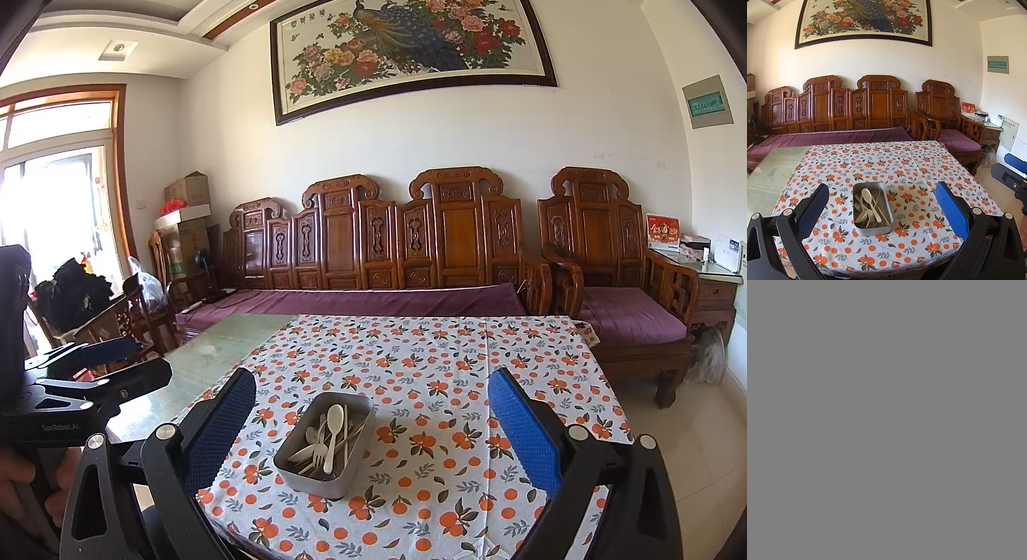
Question: whats closer to the camera the armchair at pixel x=958, y=138 or the orange-patterned tablecloth at pixel x=904, y=163
Answer: The orange-patterned tablecloth

Question: Say the depth of pixel x=883, y=127.
Answer: 1.58m

Question: Relative to the camera, is pixel x=931, y=197 nearer than pixel x=818, y=83?
Answer: Yep

Question: In three-dimensional space, how far apart are the orange-patterned tablecloth at pixel x=904, y=163 and pixel x=818, y=83?
Answer: 1.38m

Question: Which of these two is further from the camera: pixel x=828, y=184, pixel x=835, y=122?
Answer: Pixel x=835, y=122

Question: Camera-to-pixel x=959, y=48 range?
Answer: 1.41m

Question: How far back from the lens is pixel x=777, y=184?
Answer: 0.48m

